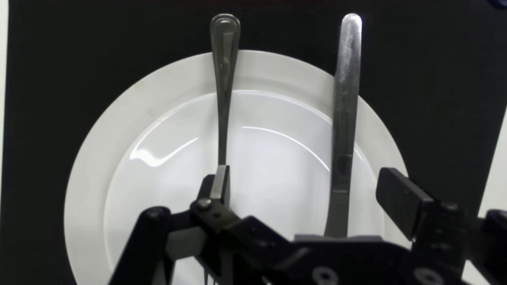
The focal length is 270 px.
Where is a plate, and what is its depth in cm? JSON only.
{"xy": [85, 198], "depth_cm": 18.9}
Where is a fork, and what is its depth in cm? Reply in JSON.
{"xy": [224, 79], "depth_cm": 18.1}
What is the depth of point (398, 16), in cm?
19.5
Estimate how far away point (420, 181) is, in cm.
20.7
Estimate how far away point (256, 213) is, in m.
0.203
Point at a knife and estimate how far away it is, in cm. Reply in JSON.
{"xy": [345, 122], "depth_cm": 17.7}
